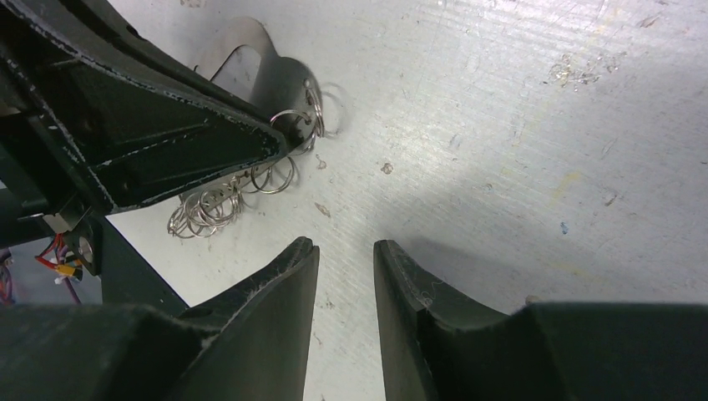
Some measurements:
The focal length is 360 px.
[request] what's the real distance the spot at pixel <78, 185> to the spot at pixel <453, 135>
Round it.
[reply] 15 centimetres
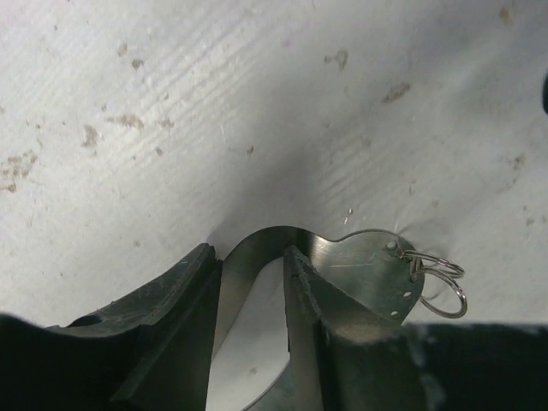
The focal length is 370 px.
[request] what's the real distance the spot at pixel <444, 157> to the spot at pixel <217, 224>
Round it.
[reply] 9 centimetres
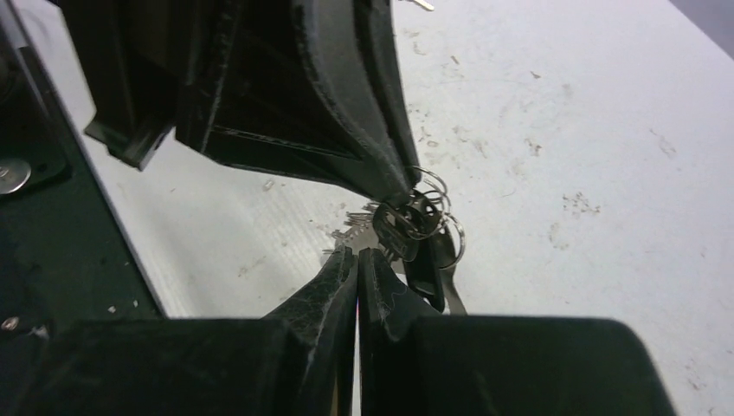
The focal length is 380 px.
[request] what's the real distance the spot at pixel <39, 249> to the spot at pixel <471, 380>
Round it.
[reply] 33 centimetres
